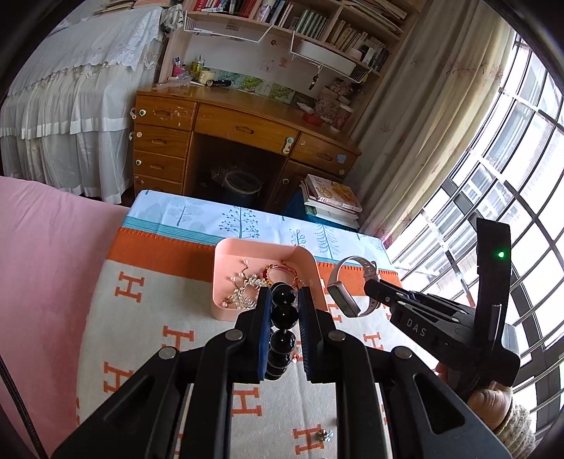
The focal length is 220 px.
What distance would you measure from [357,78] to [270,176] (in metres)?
0.791

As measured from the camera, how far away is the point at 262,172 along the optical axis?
1.400 metres

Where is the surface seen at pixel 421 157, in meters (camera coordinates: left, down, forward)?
(-0.515, -0.300, 0.634)

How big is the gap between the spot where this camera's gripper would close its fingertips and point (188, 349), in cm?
21.1

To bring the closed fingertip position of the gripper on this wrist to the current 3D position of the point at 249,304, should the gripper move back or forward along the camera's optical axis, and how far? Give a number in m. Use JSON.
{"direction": "forward", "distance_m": 0.198}

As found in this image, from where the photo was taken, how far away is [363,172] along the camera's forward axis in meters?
1.030

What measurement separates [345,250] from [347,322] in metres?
0.196

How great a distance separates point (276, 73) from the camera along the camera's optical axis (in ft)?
3.650

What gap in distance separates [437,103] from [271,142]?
0.763 meters

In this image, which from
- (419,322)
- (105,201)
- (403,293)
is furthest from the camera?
(105,201)

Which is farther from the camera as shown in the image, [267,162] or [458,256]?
[267,162]

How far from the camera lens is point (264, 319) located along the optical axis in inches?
3.58

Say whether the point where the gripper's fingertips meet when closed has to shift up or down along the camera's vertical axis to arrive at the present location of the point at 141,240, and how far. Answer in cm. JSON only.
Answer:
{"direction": "up", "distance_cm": 3.1}

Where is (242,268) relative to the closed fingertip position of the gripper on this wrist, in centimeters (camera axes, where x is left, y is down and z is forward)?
(6.7, 1.7, 24.4)

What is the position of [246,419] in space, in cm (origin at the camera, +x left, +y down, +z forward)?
(4.5, 23.9, 21.2)

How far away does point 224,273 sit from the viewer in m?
0.355

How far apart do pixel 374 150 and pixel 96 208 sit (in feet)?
3.889

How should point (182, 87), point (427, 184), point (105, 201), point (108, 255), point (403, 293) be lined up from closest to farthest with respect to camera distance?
point (403, 293)
point (108, 255)
point (427, 184)
point (182, 87)
point (105, 201)

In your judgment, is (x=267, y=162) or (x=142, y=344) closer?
(x=142, y=344)

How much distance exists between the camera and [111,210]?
47.6cm

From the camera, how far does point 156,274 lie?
0.305m

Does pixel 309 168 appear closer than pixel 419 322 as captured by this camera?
No

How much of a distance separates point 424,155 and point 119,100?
4.525ft

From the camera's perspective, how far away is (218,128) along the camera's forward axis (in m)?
0.896

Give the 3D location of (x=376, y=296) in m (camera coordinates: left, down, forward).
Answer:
(-0.099, 0.059, 0.203)

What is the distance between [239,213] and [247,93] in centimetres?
107.6

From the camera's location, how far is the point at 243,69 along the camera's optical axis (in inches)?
42.22
